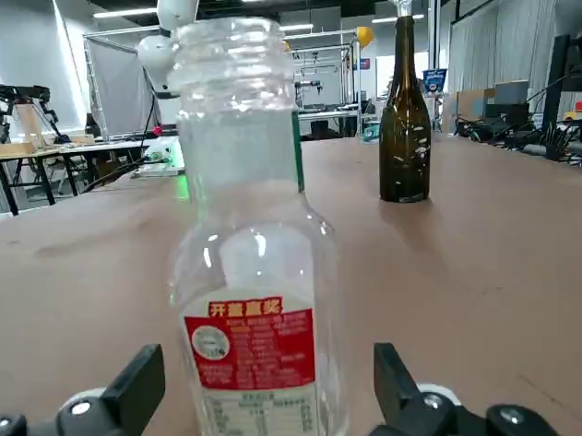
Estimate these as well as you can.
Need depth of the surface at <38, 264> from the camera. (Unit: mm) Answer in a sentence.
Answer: From the lens, the surface at <38, 264> is about 479 millimetres away.
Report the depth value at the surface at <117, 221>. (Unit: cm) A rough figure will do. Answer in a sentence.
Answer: Looking through the camera, the surface at <117, 221> is about 65 centimetres away.
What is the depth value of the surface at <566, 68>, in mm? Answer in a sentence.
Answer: Along the camera's viewing axis, the surface at <566, 68> is 1201 millimetres out.
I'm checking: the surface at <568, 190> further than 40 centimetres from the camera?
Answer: yep
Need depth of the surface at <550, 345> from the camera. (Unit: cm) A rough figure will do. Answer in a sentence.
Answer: The estimated depth of the surface at <550, 345> from the camera is 25 centimetres.
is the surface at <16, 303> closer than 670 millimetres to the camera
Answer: yep
